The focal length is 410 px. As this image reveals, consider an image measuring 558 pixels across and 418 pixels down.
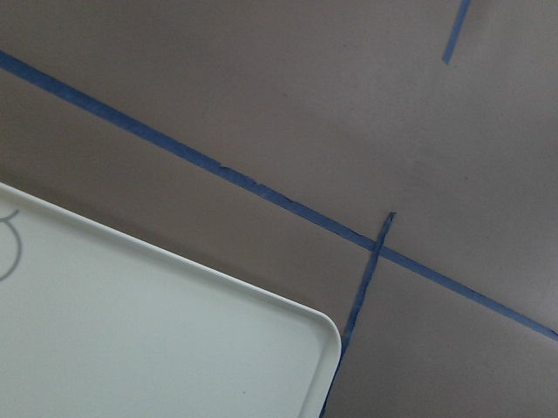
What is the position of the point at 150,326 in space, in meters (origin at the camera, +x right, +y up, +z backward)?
(-0.093, -0.083, -0.293)

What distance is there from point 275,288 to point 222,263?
5.2cm

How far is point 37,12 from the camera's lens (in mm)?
264

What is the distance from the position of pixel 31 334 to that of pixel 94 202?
0.306 ft

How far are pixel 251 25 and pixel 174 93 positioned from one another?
0.293ft

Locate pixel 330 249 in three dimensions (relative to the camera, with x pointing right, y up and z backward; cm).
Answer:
(4.6, -3.4, -36.3)

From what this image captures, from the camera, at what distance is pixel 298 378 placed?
345mm

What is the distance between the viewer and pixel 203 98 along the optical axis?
313 mm

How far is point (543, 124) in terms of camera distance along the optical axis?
19.95 inches

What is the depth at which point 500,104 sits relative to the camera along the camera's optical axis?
46.9 cm

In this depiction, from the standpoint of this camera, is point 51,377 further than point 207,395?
No

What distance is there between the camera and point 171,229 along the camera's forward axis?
301mm

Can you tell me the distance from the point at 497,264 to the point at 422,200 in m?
0.137

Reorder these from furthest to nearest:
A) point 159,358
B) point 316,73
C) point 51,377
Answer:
point 316,73
point 159,358
point 51,377

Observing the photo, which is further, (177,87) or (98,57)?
(177,87)

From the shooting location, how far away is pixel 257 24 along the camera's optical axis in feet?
1.096

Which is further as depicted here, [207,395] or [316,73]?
[316,73]

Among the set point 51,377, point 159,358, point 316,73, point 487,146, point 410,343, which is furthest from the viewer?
point 487,146

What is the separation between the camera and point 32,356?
260 mm

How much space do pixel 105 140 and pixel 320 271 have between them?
20.3 cm

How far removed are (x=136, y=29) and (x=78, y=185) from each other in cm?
12.0

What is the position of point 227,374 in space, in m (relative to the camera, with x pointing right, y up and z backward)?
(-0.041, -0.128, -0.318)

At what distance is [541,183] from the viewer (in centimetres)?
50.4
